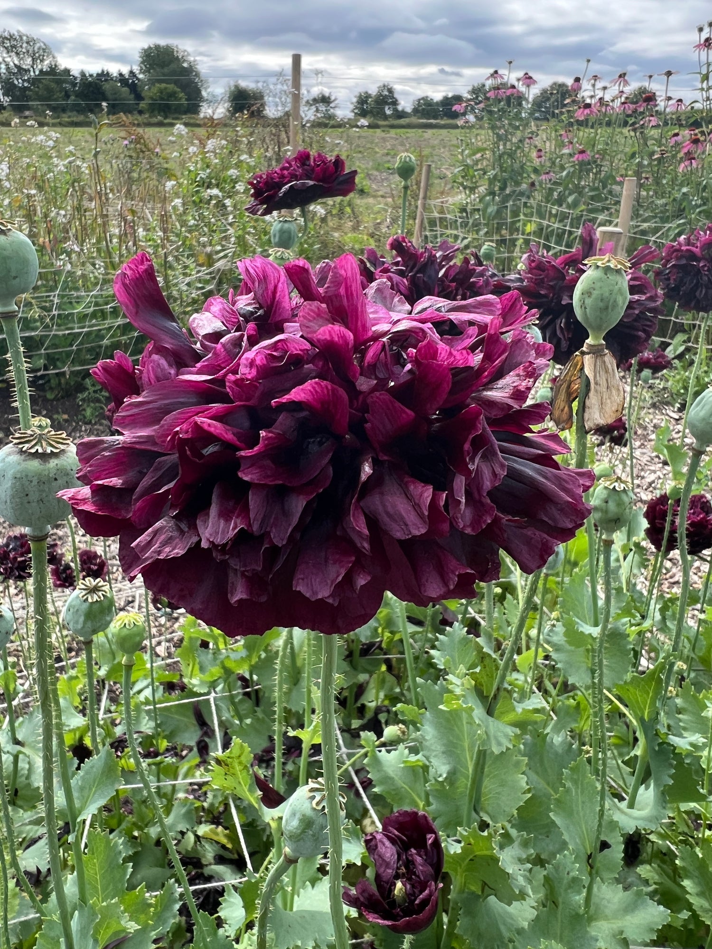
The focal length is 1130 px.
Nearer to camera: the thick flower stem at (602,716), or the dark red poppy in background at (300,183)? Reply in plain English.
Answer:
Comparing how far the thick flower stem at (602,716) and the dark red poppy in background at (300,183) are from the camera, the nearer is the thick flower stem.
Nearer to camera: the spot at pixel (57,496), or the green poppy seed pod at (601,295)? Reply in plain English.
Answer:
Comparing how far the spot at pixel (57,496) and the green poppy seed pod at (601,295) are from the camera, the nearer is the spot at pixel (57,496).
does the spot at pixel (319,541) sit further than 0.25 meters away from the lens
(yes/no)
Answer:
Yes
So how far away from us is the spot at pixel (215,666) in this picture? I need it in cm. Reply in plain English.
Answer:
From the viewpoint of this photo, the spot at pixel (215,666) is 94.1 centimeters away.
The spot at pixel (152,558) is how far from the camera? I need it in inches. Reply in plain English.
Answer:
From where the picture was taken, the spot at pixel (152,558) is about 15.9 inches away.
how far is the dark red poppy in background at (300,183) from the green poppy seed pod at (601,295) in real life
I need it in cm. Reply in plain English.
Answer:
The distance of the green poppy seed pod at (601,295) from the dark red poppy in background at (300,183) is about 53.8 centimeters.
